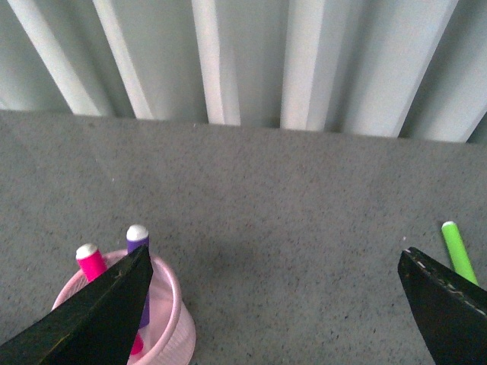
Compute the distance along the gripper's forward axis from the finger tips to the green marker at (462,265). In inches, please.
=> 6.6in
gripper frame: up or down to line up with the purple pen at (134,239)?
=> down
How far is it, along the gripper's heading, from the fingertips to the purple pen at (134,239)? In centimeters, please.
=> 9.8cm
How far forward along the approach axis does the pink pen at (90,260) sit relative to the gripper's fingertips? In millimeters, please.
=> 74mm
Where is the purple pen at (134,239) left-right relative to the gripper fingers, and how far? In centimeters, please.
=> left: 8.9cm
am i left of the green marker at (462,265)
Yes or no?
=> yes
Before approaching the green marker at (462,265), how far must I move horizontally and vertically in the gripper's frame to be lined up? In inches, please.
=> right: 9.2in, down: 6.8in
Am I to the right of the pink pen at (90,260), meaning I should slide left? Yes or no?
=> yes
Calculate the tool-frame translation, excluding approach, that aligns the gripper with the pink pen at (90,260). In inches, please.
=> left: 4.4in, down: 3.0in
